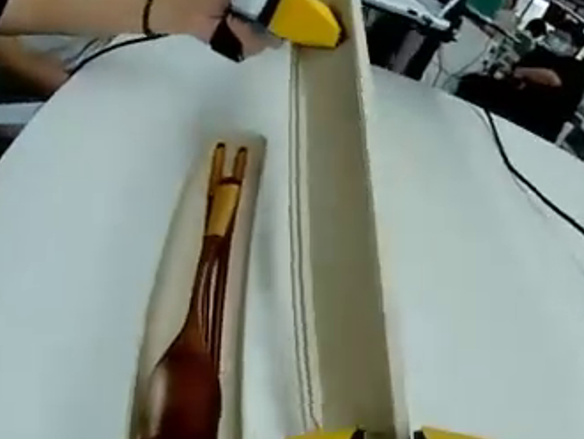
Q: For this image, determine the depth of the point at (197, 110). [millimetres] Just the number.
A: 338
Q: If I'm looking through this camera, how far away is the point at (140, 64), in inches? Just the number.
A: 14.9
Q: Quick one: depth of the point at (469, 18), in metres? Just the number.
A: 1.439
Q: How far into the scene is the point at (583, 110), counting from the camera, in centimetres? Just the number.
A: 261.8
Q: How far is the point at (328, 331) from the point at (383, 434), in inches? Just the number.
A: 1.8
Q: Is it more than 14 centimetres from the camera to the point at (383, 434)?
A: No
